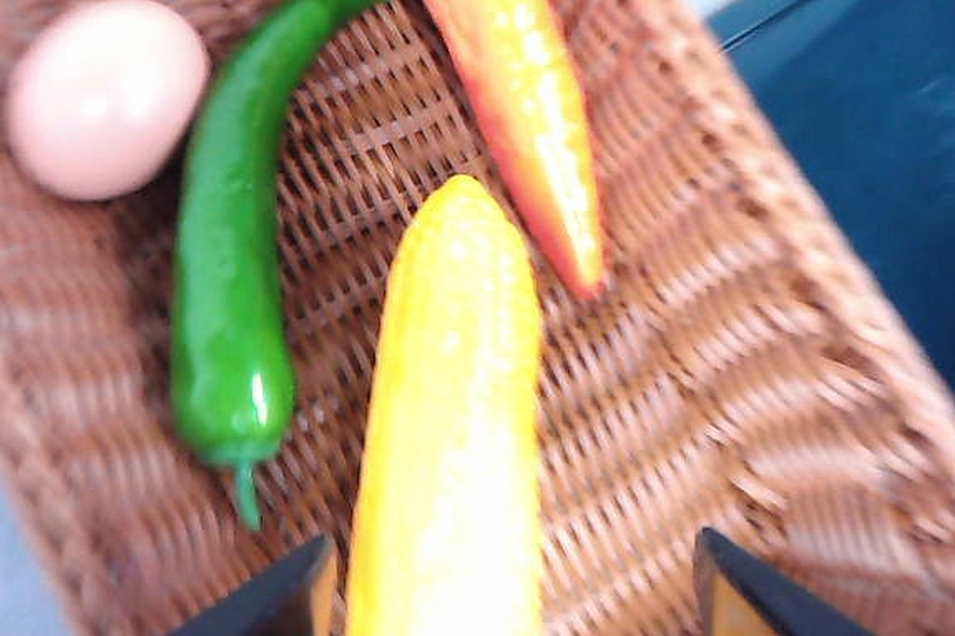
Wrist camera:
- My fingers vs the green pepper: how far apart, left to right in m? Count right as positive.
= -0.079
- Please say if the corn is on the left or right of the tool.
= left
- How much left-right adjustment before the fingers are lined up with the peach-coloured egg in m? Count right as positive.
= -0.111
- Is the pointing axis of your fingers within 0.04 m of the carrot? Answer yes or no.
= No
